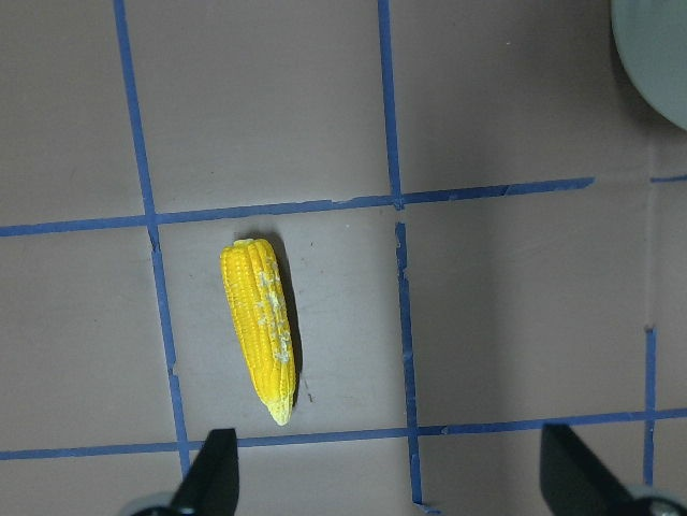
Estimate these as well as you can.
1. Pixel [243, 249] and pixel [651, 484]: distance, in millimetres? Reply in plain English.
About 480 millimetres, straight-line.
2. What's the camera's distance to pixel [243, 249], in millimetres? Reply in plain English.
Its depth is about 443 millimetres.
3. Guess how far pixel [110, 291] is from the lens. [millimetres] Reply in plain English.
It's about 495 millimetres away.
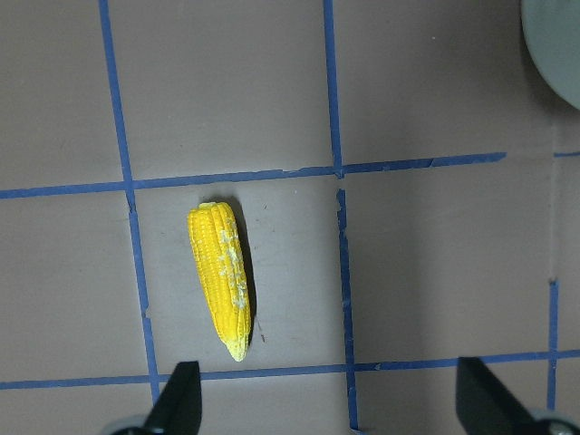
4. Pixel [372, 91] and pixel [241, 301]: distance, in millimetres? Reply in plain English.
About 269 millimetres, straight-line.
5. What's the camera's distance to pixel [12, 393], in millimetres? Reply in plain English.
Its depth is about 524 millimetres.
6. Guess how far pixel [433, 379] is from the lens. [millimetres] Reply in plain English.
It's about 505 millimetres away.
